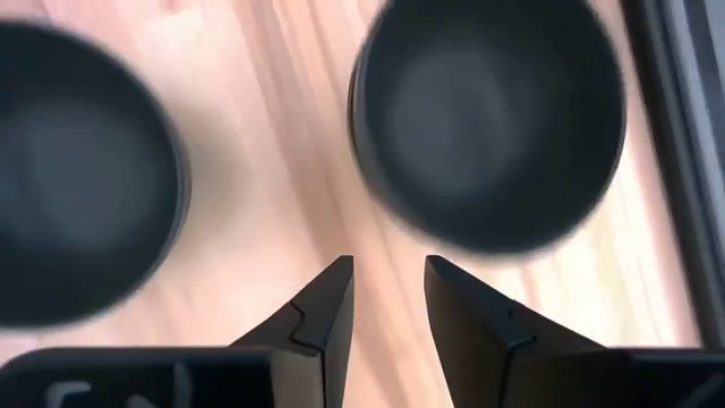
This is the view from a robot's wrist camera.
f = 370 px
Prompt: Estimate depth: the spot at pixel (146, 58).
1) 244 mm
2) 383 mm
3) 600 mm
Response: 1

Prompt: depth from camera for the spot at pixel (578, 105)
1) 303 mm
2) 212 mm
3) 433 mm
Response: 2

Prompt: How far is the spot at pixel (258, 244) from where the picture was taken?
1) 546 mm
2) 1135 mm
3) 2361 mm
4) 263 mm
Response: 4

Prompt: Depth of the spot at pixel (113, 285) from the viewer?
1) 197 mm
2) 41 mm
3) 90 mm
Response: 1

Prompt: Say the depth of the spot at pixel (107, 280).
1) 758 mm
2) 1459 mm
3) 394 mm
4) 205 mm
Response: 4

